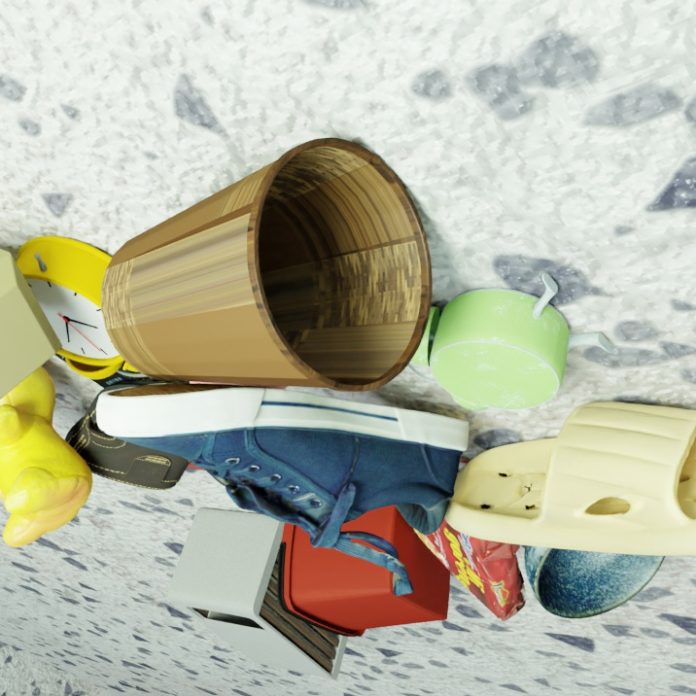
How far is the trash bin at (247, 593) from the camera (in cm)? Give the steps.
Edge pixels: (173, 573), (346, 639)
Actual span parallel to the image plane ≈ 22.2 cm
Span in pixels = √((346 − 173)² + (639 − 573)²) = 185 px
Focal length ≈ 890 px
Depth = focal length × actual span / span in pixels = 890 × 22.2 / 185 = 106.8 cm
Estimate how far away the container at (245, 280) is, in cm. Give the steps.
Edge pixels: (105, 270), (431, 268)
Actual span parallel to the image plane ≈ 19.1 cm
Span in pixels = √((431 − 105)² + (270 − 268)²) = 326 px
Depth = focal length × actual span / span in pixels = 890 × 19.1 / 326 = 52.1 cm
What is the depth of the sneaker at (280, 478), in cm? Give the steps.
Edge pixels: (116, 389), (437, 529)
Actual span parallel to the image plane ≈ 23.9 cm
Span in pixels = √((437 − 116)² + (529 − 389)²) = 350 px
Depth = focal length × actual span / span in pixels = 890 × 23.9 / 350 = 60.8 cm
